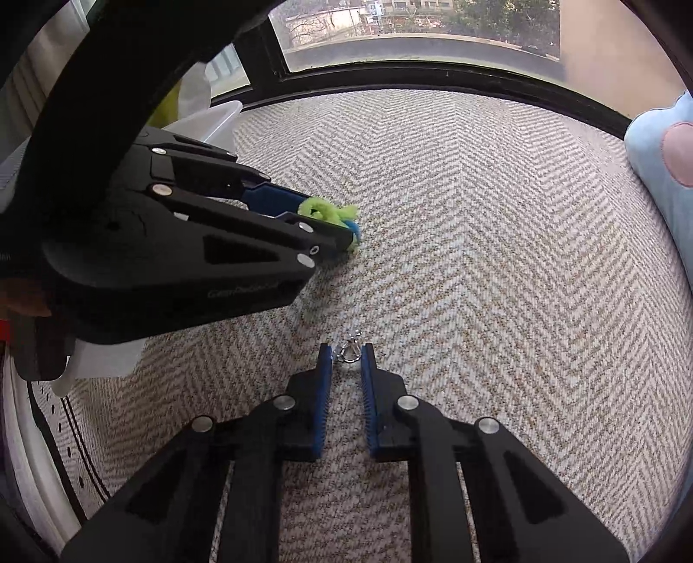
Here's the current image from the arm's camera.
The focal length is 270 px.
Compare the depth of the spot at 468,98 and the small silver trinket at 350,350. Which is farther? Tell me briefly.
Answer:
Probably the spot at 468,98.
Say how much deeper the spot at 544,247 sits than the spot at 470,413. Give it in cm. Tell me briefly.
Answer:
Roughly 3.0 cm.
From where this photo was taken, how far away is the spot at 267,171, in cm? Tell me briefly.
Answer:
Maybe 23.4 cm.
